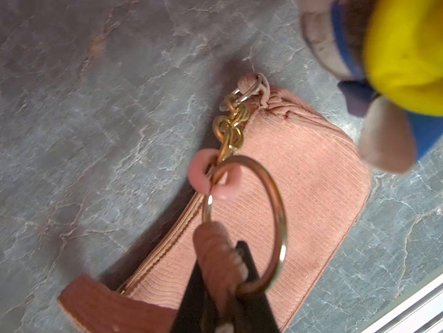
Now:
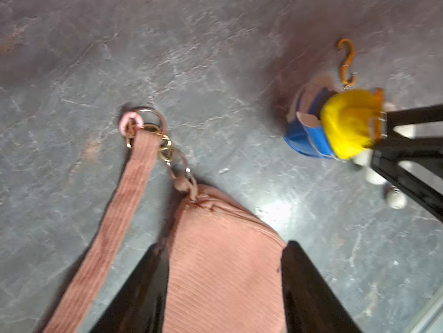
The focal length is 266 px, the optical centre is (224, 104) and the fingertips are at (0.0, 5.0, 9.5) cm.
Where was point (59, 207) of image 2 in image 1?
[78, 106]
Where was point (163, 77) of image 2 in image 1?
out of view
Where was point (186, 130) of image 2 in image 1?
[196, 15]
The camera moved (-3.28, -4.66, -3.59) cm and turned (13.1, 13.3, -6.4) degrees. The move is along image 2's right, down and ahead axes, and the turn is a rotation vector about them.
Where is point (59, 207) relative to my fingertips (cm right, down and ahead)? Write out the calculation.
Match in image 1: (78, 106)
Lens distortion: small
With the camera's turn undone = (78, 106) rotated by (-13.1, -13.3, 6.4) degrees = (-24, 150)
Disparity in x = -24 - 59 = -83 px
Pixels from centre = -24 - 224 = -248 px
Depth = (focal length * move right - pixels from centre * move ahead) / disparity = (266 * (-3.28) - (-248) * (-3.59)) / (-83) = (-872.48 - 890.32) / (-83) = -1762.8 / (-83) = 21.2 cm
Right of the camera ≈ -13.2 cm
Down from the camera ≈ 7.7 cm
Offset = (right, down, depth) - fingertips = (-13.2, 7.7, 21.2) - (0.0, 5.0, 9.5) = (-13.2, 2.7, 11.7) cm
Would the fingertips close on that exact spot? no
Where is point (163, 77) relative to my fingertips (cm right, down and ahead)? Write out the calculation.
Match in image 1: out of view, so can't triangulate
Estimated depth ≈ 24.9 cm
Right of the camera = (x - centre x) * depth / focal length = (163 - 224) * 24.9 / 266 = -5.7 cm
Down from the camera = (y - centre y) * depth / focal length = (77 - 104) * 24.9 / 266 = -2.5 cm
Offset = (right, down, depth) - fingertips = (-5.7, -2.5, 24.9) - (0.0, 5.0, 9.5) = (-5.7, -7.5, 15.4) cm
Would the fingertips close on that exact spot? no
